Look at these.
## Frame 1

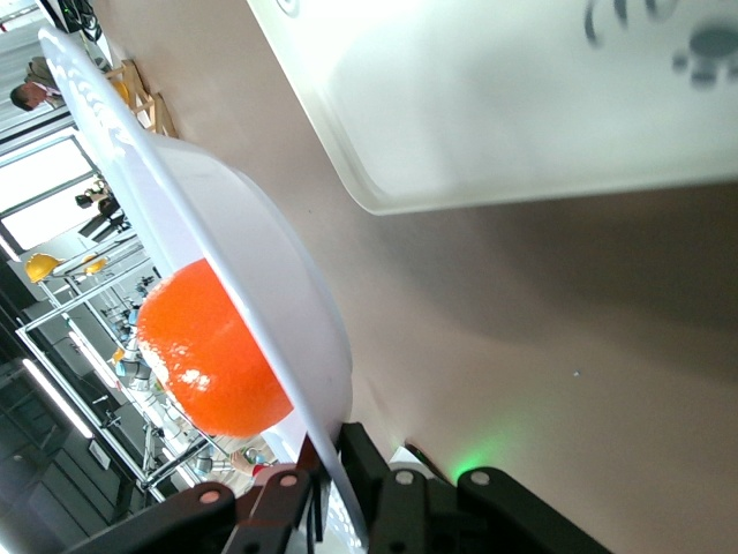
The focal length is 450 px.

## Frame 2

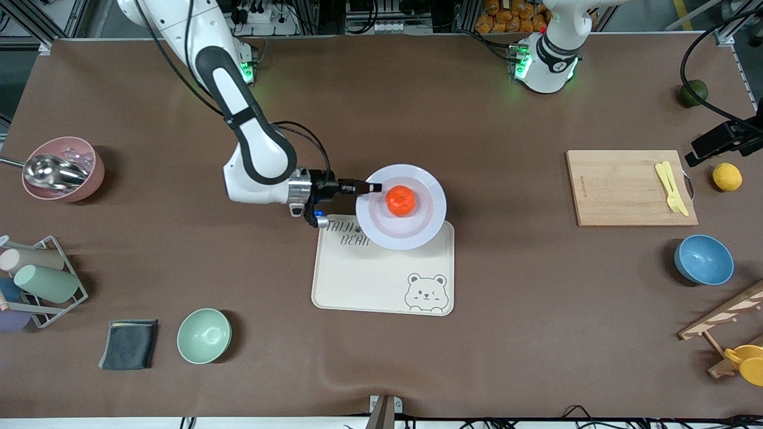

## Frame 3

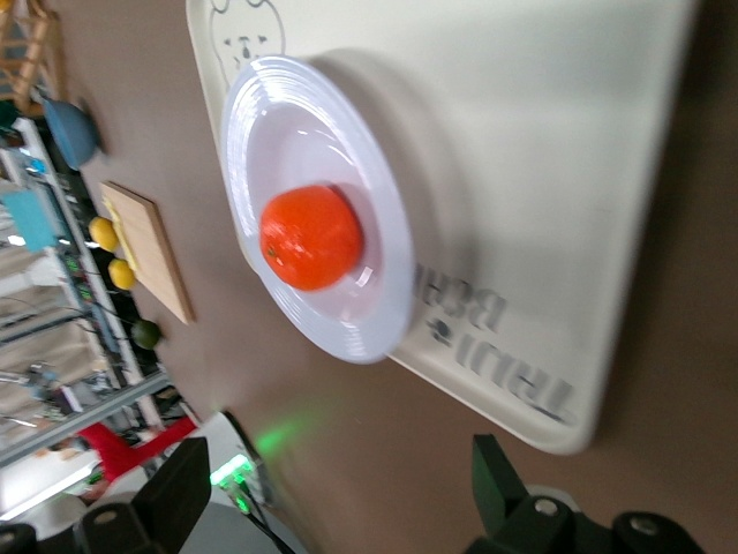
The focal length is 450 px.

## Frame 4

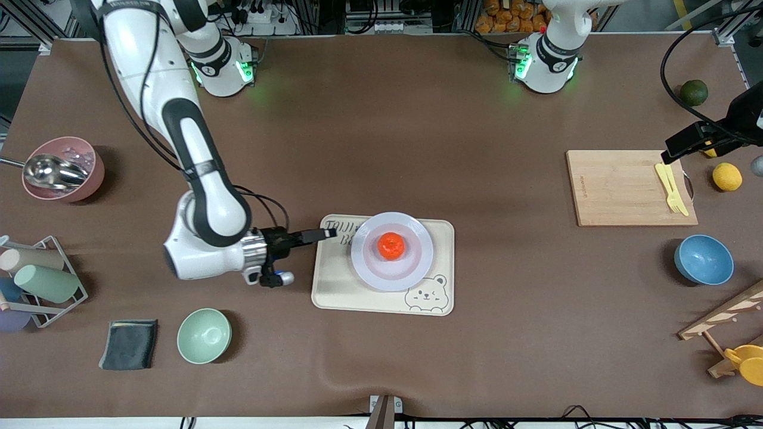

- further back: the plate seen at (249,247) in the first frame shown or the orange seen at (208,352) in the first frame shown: The orange.
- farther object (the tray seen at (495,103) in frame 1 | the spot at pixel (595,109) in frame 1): The tray seen at (495,103) in frame 1.
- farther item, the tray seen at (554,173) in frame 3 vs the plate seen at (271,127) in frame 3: The plate.
